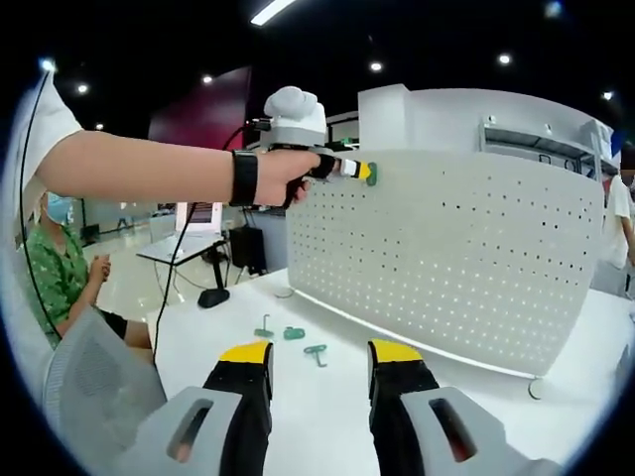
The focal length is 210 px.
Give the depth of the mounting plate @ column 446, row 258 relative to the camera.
About 303 millimeters.

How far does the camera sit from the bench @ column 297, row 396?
Close to 264 millimeters.

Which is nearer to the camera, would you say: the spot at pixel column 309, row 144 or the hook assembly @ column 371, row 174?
The nearer one is the spot at pixel column 309, row 144.

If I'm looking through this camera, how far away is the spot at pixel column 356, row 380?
Estimated at 296 millimeters.

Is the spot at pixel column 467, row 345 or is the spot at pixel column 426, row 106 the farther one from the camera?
The spot at pixel column 426, row 106, I'd say.

